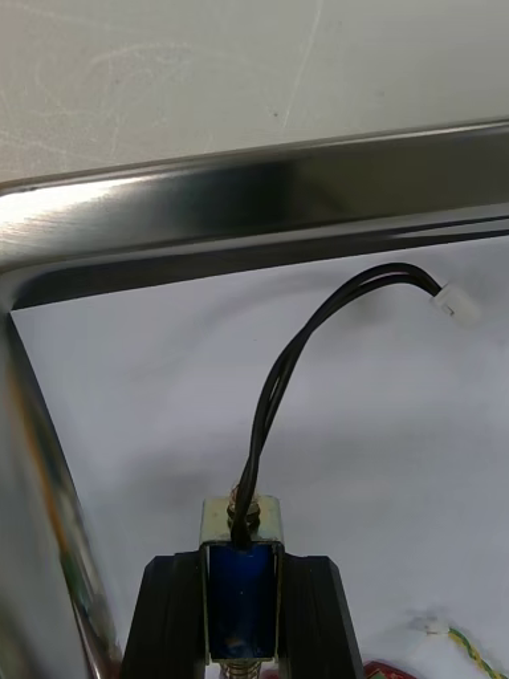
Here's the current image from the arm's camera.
depth of the spot at pixel (434, 80)
In cm, please. Answer in a sentence. -> The camera is 9.9 centimeters from the spot at pixel (434, 80).
What depth would a depth sensor at the camera report for the spot at pixel (499, 521)? In cm, please. Tell me briefly. -> Maybe 13.4 centimeters.
So is the spot at pixel (430, 321) further from the camera than 5.8 centimeters, would you say? Answer yes or no. -> yes
How far back from the lens is the spot at pixel (232, 325)? In cm, please. Tell me briefly. -> 11.1 centimeters, roughly.
Find the depth of the spot at pixel (439, 101). In cm, please. Tell me briefly. -> Estimated at 10.1 centimeters.
